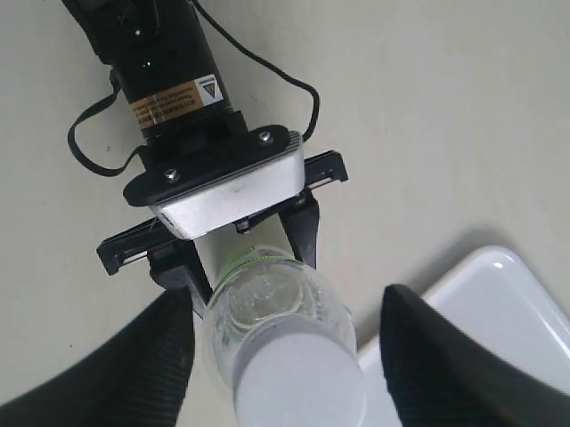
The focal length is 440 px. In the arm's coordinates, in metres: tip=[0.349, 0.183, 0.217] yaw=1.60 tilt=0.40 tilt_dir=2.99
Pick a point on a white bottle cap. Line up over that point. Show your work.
White bottle cap: pixel (304, 388)
Spot straight below the gripper: (274, 286)
Error right in the image: about 0.005 m
Error up in the image: about -0.021 m
Image right, in the arm's axes = (cos(yaw), sin(yaw)) = (cos(1.60), sin(1.60)) = (-0.029, 1.000)
Image up, in the arm's axes = (-sin(yaw), cos(yaw)) = (-1.000, -0.029)
Move = error right * image right + error up * image up = 0.005 * (-0.029, 1.000) + (-0.021) * (-1.000, -0.029) = (0.021, 0.006) m
New position = tip + move = (0.349, 0.183) + (0.021, 0.006) = (0.370, 0.189) m
Length of the move = sqrt(0.021^2 + 0.006^2) = 0.022 m
Lined up to begin with (within 0.02 m)? 0.022 >= 0.02, so no
